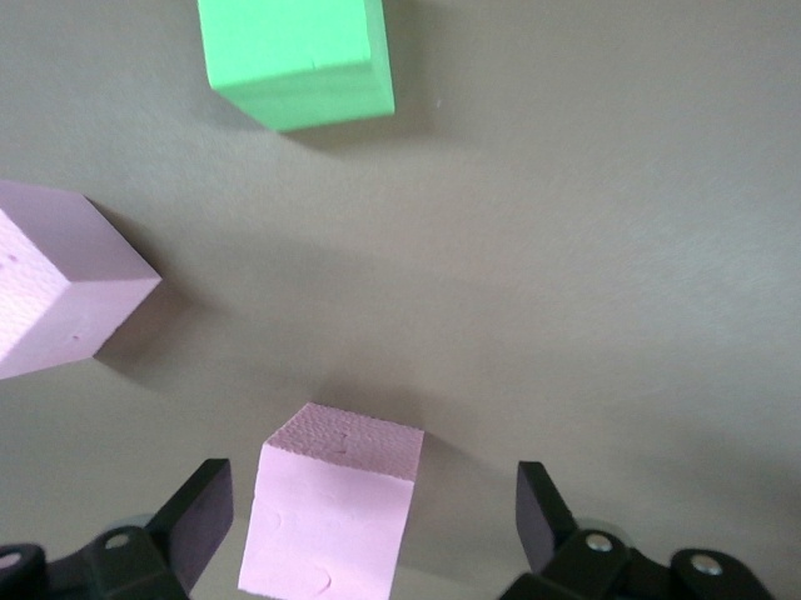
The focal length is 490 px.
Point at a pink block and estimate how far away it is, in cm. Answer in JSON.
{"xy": [338, 469], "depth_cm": 18.2}
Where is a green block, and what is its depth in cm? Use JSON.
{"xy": [298, 63], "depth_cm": 16.5}
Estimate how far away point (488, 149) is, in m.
0.219
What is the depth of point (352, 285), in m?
0.232
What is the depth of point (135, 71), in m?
0.235
